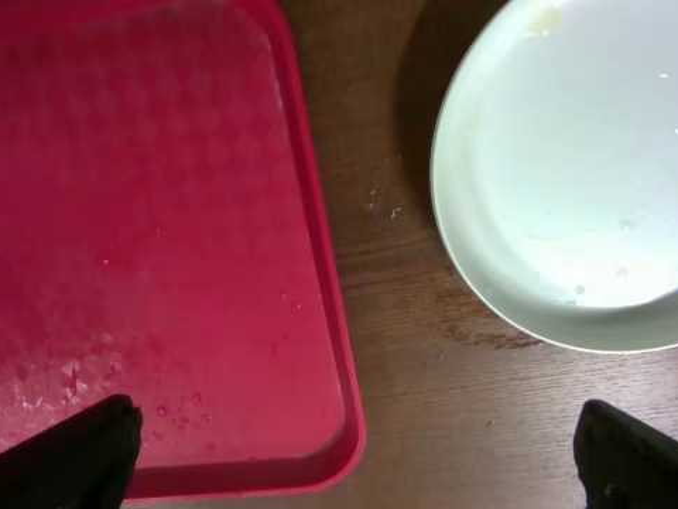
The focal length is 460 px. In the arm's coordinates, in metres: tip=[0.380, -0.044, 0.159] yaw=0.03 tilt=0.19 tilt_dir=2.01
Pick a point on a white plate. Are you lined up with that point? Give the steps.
White plate: at (620, 160)
Going straight down, the gripper lands at: (379, 240)
Error right in the image ≈ 0.121 m
Error up in the image ≈ 0.045 m
Image right, in the arm's axes = (cos(yaw), sin(yaw)) = (cos(0.03), sin(0.03)) = (1.000, 0.030)
Image up, in the arm's axes = (-sin(yaw), cos(yaw)) = (-0.030, 1.000)
Move = error right * image right + error up * image up = 0.121 * (1.000, 0.030) + 0.045 * (-0.030, 1.000) = (0.120, 0.049) m
Goal = tip + move = (0.380, -0.044) + (0.120, 0.049) = (0.500, 0.005) m
Distance to move = sqrt(0.120^2 + 0.049^2) = 0.130 m
Lined up (within 0.02 m)? 0.130 >= 0.02, so no
